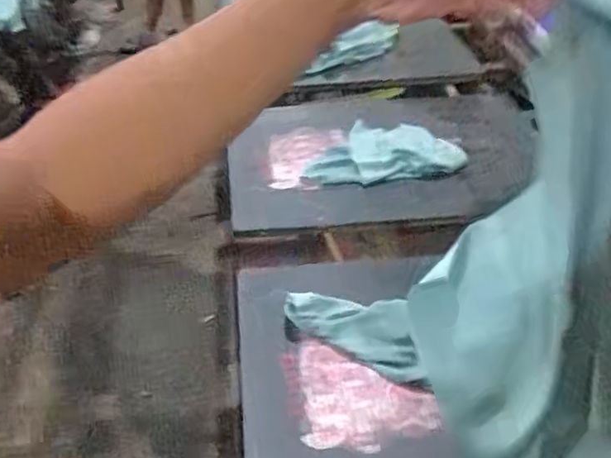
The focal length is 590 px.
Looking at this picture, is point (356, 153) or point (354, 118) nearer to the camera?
point (356, 153)

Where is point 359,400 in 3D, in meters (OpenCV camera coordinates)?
(0.063, 0.207, 0.715)

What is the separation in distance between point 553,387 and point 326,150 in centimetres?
73.3

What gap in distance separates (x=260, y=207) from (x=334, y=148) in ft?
0.648

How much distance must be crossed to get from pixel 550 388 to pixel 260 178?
0.665 meters

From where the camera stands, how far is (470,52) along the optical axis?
1.646 metres

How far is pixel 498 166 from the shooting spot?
1140 millimetres

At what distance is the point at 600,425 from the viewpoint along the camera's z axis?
48.3 centimetres

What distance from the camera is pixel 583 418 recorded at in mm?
490

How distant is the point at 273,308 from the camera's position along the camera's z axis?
31.73 inches

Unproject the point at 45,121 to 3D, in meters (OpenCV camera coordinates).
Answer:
(-0.169, -0.069, 0.370)

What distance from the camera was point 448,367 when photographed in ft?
1.795

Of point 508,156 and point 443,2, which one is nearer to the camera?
point 443,2

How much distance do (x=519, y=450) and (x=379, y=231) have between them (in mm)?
509

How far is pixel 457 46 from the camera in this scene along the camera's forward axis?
1632 mm

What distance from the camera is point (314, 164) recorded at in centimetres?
111.1

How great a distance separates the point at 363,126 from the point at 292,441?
0.727 m

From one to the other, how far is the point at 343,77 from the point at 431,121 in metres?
0.263

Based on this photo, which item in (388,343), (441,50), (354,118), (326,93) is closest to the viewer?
(388,343)

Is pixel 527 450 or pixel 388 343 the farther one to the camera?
pixel 388 343

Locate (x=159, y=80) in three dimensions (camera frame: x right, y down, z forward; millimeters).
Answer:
(-98, -99, 388)

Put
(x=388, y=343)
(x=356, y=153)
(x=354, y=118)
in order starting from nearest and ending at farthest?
(x=388, y=343) → (x=356, y=153) → (x=354, y=118)

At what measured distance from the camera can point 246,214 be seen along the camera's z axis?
1.082 meters
